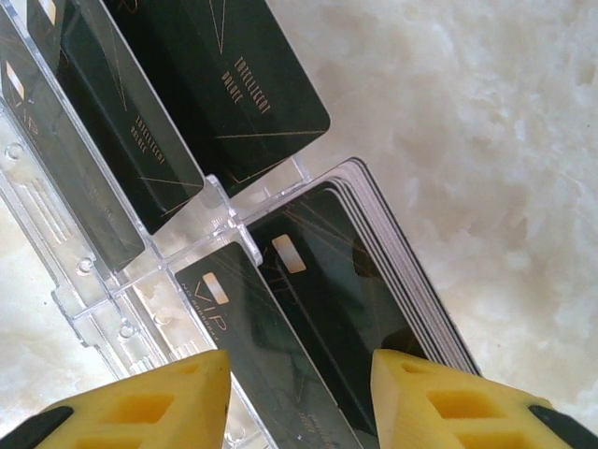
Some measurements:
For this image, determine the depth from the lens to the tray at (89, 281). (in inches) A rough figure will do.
About 7 inches.
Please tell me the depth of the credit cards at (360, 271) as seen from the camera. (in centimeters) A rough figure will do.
About 9 centimeters.
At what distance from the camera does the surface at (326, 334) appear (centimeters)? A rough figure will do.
About 10 centimeters.
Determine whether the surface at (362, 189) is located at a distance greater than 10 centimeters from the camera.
No.
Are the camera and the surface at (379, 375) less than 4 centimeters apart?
No.
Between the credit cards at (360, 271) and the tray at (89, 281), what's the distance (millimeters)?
About 145 millimeters.
